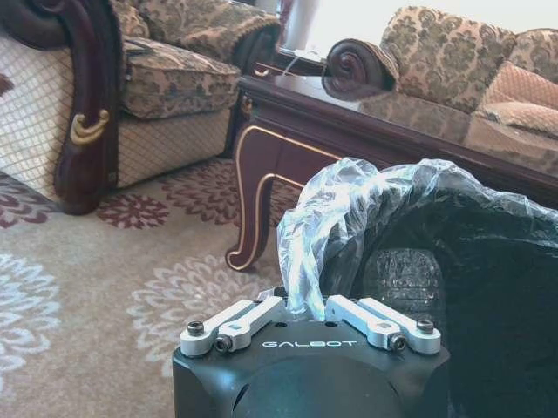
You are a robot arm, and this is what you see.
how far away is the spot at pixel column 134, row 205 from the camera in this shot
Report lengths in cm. 113.3 centimetres
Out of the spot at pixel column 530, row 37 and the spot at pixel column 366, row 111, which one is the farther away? the spot at pixel column 530, row 37
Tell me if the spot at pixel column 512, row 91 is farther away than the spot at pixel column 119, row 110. yes
